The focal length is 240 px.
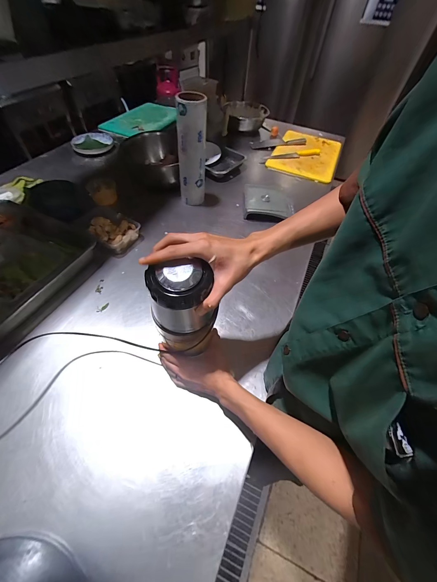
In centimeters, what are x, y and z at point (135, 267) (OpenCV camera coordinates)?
(-24.3, -6.8, 69.2)

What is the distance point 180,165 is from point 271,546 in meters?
1.521

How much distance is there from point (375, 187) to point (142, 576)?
23.28 inches

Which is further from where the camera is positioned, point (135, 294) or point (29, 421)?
point (135, 294)

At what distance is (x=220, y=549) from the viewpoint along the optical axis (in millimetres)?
364

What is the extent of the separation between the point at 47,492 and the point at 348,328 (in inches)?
20.64

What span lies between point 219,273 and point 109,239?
1.639 ft

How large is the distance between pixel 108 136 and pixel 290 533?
1960 millimetres

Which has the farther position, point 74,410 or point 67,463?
point 74,410

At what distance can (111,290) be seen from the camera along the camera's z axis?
2.076 feet

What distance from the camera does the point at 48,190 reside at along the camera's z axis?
28.90 inches

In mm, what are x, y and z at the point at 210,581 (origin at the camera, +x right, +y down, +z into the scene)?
(-12, 423, 344)

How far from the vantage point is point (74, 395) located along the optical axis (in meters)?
0.483

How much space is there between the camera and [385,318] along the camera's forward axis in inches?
8.65

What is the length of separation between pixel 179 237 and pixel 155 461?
397mm

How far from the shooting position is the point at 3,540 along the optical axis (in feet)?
1.118

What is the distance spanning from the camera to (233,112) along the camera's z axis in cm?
124.3

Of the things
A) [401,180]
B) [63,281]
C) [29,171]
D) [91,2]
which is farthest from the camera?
[29,171]

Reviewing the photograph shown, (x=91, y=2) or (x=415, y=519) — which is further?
(x=91, y=2)

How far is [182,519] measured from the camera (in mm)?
381

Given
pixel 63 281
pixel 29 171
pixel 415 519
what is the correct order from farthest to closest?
pixel 29 171
pixel 63 281
pixel 415 519

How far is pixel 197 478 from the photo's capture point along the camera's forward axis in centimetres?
41.2

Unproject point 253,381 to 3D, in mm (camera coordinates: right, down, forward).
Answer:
(77, 199, 521)
